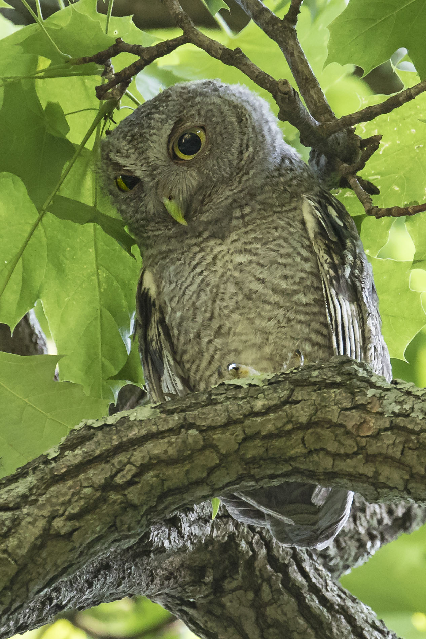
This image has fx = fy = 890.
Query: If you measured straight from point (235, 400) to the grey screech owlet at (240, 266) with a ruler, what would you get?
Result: 8.6 centimetres.
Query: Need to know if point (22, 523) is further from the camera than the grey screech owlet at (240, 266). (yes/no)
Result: No.
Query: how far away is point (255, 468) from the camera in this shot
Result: 27.0 centimetres.
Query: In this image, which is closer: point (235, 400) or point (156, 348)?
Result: Point (235, 400).
